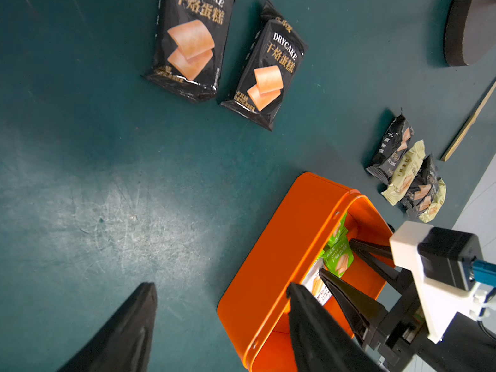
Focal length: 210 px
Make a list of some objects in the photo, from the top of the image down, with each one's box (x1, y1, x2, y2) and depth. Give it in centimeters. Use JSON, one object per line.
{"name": "black snack package", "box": [366, 114, 414, 184], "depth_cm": 27.3}
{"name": "yellow snack package", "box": [381, 140, 426, 206], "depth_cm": 31.1}
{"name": "black snack package", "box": [401, 155, 439, 218], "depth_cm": 34.1}
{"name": "orange plastic bin", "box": [218, 173, 392, 372], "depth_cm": 19.3}
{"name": "yellow snack package", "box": [419, 179, 446, 223], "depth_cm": 39.8}
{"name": "green snack package", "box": [327, 212, 348, 246], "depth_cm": 25.8}

